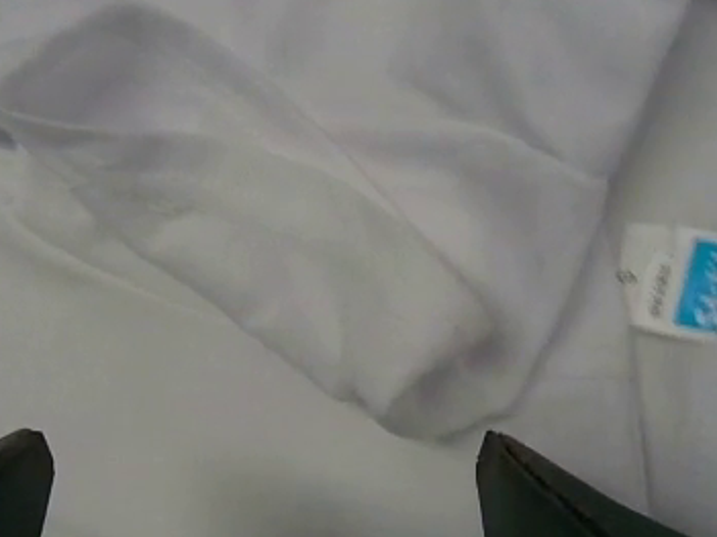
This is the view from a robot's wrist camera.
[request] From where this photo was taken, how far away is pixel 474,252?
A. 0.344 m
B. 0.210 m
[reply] B
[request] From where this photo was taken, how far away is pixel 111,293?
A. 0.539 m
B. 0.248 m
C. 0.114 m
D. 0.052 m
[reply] B
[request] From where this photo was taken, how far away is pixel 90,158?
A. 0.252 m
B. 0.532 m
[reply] A
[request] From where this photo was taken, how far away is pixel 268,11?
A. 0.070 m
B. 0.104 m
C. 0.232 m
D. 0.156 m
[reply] C
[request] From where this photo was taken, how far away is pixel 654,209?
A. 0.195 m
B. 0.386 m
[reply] A
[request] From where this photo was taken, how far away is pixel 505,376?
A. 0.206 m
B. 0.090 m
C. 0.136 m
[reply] A
